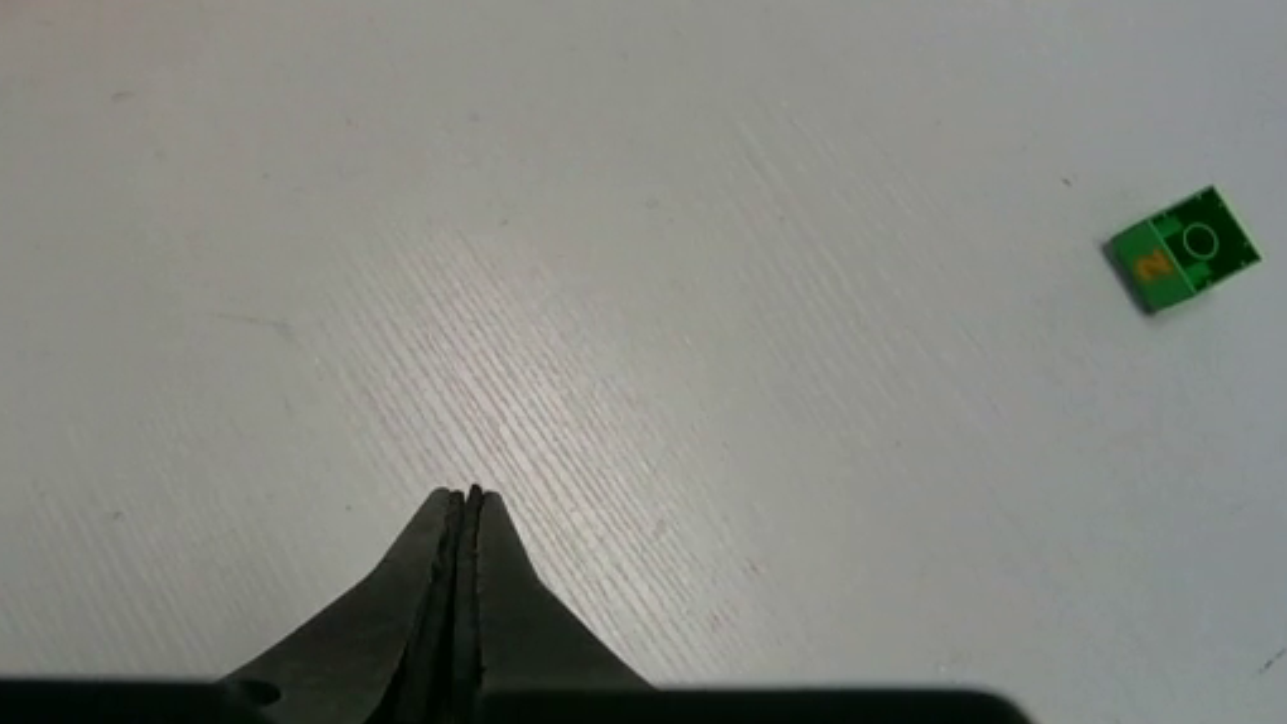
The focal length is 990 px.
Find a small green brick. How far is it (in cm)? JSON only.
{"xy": [1182, 256], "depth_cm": 34.4}
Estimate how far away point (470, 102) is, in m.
0.352
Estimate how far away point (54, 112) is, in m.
0.336
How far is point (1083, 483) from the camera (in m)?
0.341
